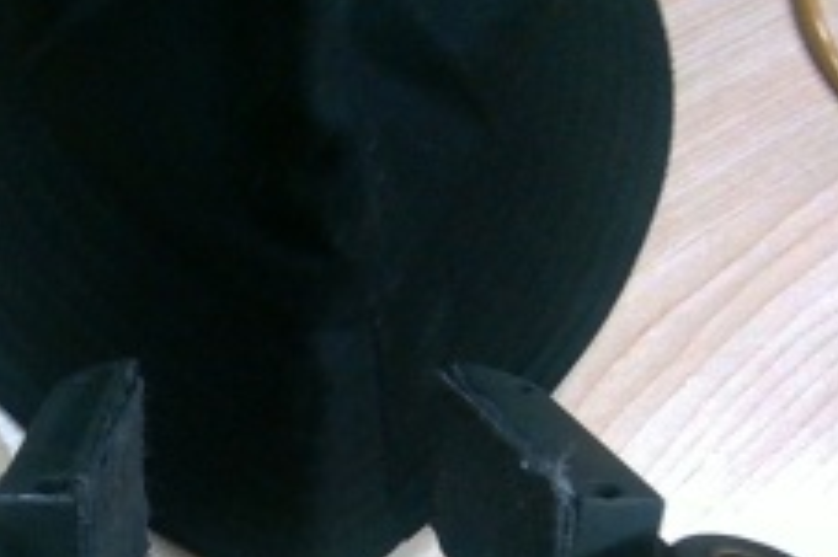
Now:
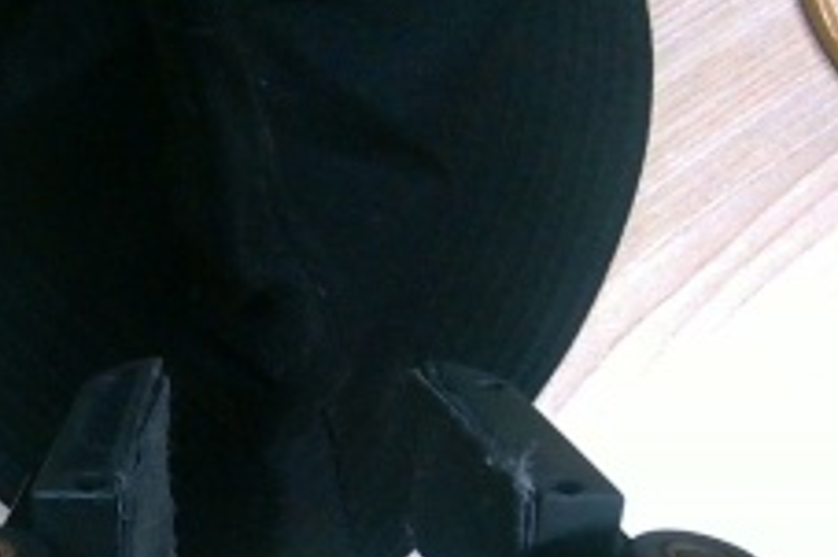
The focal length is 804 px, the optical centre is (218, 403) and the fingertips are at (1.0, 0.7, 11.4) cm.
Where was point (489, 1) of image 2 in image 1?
out of view
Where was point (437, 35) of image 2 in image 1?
out of view
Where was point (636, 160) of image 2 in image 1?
[660, 164]
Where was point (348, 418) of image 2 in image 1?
[393, 335]
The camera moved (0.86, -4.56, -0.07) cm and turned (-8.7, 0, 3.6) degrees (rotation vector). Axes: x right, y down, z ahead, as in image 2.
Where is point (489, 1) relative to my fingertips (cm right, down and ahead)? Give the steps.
Same point in image 1: out of view, so can't triangulate
Depth ≈ 16.2 cm
Right of the camera = (x - centre x) * depth / focal length = (489 - 218) * 16.2 / 804 = 5.5 cm
Down from the camera = (y - centre y) * depth / focal length = (1 - 403) * 16.2 / 804 = -8.1 cm
Offset = (right, down, depth) - fingertips = (5.5, -8.1, 16.2) - (1.0, 0.7, 11.4) = (4.5, -8.8, 4.8) cm
Would the fingertips close on that exact spot? no
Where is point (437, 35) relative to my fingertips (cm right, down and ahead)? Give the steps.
Same point in image 1: out of view, so can't triangulate
Depth ≈ 15.6 cm
Right of the camera = (x - centre x) * depth / focal length = (437 - 218) * 15.6 / 804 = 4.2 cm
Down from the camera = (y - centre y) * depth / focal length = (35 - 403) * 15.6 / 804 = -7.1 cm
Offset = (right, down, depth) - fingertips = (4.2, -7.1, 15.6) - (1.0, 0.7, 11.4) = (3.2, -7.8, 4.2) cm
Would the fingertips close on that exact spot? no
